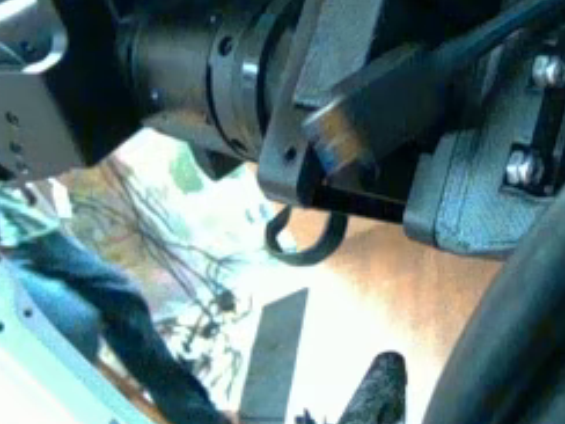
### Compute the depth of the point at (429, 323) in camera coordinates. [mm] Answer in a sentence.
Measured from the camera, the point at (429, 323) is 820 mm away.

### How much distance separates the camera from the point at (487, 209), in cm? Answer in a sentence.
The point at (487, 209) sits 14.9 cm from the camera.

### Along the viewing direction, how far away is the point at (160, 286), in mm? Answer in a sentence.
The range from the camera to the point at (160, 286) is 2889 mm.

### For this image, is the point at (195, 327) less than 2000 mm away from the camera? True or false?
False

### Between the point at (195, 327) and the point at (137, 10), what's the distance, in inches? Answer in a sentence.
Measured point to point, the point at (195, 327) and the point at (137, 10) are 108.9 in apart.

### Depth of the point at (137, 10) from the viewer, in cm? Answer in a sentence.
The point at (137, 10) is at a depth of 23.4 cm.

